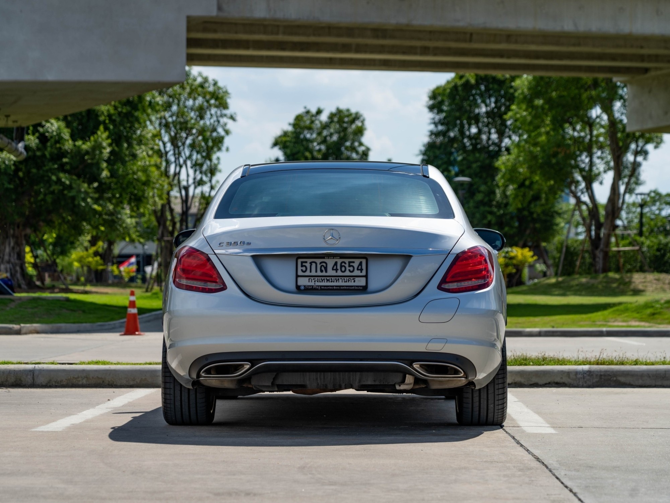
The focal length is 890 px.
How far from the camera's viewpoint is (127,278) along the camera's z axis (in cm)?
7244

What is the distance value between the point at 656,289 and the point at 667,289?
0.42 metres

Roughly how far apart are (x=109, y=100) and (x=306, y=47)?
5044 millimetres

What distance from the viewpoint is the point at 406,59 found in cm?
2298

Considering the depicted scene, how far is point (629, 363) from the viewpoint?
8.02 m

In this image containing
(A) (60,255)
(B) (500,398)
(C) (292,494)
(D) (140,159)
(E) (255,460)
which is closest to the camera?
(C) (292,494)

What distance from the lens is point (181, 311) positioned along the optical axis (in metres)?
4.88

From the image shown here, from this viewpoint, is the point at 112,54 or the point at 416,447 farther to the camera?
the point at 112,54

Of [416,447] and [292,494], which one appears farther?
[416,447]

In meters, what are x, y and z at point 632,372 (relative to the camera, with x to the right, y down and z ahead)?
(2.56, 1.04, 7.61)

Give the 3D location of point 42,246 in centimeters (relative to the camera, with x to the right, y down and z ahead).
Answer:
(-1065, -17, 3228)

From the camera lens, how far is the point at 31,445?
4.82m

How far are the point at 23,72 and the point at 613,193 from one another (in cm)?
2583

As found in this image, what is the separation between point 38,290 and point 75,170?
6.17m

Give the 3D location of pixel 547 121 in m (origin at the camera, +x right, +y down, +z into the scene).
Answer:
(8.78, -5.35, 36.56)

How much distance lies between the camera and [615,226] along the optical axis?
124 ft

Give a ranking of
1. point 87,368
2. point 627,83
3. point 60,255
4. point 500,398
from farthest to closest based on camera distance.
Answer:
point 60,255 > point 627,83 > point 87,368 > point 500,398

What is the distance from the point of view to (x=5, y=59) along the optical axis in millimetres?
17938

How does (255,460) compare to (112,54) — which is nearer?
(255,460)

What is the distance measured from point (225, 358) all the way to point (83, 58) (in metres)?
14.7

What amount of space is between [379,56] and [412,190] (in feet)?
57.0

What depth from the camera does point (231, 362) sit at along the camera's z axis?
4797 millimetres

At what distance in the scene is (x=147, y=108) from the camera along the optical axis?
110ft
